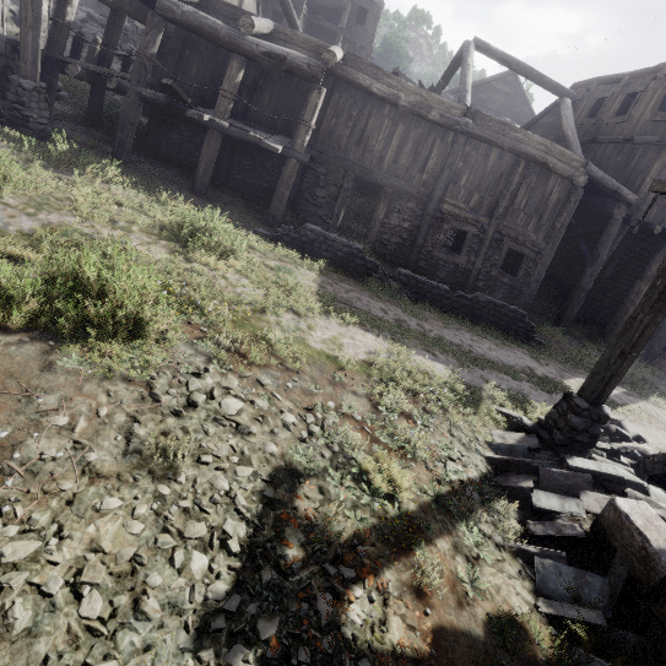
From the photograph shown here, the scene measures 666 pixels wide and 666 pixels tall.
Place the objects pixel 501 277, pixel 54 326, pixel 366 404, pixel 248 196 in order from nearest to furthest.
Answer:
pixel 54 326
pixel 366 404
pixel 248 196
pixel 501 277

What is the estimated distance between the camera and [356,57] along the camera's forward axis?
1192 centimetres

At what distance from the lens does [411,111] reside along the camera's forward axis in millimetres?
12534

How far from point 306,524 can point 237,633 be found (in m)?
1.08

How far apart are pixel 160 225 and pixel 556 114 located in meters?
17.0

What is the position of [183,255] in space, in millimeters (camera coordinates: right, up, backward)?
(-2824, 1487, -7473)

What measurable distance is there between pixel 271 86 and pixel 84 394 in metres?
11.9

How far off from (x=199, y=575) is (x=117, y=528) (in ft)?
2.42

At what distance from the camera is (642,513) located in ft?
14.8

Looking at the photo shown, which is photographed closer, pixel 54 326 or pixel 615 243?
pixel 54 326

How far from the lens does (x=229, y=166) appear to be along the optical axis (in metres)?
13.4

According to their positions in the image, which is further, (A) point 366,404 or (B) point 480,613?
(A) point 366,404

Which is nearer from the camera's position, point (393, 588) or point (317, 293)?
point (393, 588)

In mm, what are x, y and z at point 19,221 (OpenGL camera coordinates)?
(-4838, 1744, -6150)

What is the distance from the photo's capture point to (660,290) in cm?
532

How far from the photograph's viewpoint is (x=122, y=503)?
3.36 m

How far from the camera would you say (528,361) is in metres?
10.4

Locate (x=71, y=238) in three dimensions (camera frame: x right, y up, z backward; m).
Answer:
(-4.16, 1.53, -6.34)

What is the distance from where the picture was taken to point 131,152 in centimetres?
1241

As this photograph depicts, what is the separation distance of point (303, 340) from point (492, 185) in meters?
10.6

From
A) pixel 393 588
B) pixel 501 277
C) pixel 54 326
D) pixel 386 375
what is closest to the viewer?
pixel 393 588

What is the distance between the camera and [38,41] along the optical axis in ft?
30.5

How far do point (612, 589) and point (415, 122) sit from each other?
13002mm
